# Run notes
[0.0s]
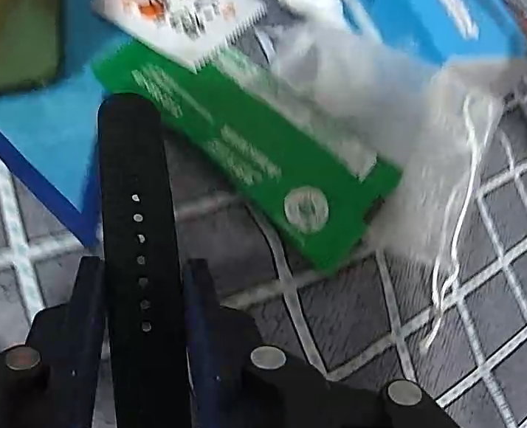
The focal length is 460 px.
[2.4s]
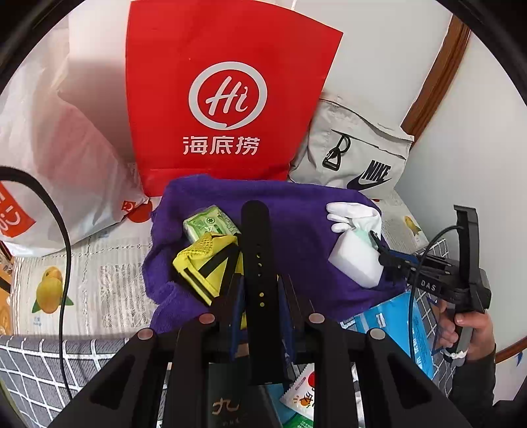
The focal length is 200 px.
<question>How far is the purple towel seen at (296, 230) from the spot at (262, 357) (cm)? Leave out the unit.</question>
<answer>22</answer>
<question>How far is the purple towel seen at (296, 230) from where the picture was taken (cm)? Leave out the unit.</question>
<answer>30</answer>
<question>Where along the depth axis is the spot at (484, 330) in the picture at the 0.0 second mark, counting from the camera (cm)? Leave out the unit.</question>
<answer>20</answer>
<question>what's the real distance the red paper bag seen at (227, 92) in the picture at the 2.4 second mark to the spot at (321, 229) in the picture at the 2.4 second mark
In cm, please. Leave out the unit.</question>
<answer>24</answer>
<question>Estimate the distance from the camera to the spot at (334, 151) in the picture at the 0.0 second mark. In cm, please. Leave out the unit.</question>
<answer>18</answer>
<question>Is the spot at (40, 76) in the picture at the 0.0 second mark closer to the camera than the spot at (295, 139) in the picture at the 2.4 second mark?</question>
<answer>yes</answer>
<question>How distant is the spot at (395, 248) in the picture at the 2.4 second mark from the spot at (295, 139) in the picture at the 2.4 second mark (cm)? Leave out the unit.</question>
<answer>30</answer>
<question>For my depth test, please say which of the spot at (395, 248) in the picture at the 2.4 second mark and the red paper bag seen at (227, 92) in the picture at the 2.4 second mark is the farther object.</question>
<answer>spot at (395, 248) in the picture at the 2.4 second mark</answer>
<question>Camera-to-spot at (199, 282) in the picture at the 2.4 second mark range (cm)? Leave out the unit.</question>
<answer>19</answer>
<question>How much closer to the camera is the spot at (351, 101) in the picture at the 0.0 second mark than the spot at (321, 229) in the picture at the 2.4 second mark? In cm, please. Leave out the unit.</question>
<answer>12</answer>
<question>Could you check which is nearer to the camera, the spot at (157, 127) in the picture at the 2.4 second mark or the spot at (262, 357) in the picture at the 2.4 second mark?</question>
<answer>spot at (262, 357) in the picture at the 2.4 second mark</answer>
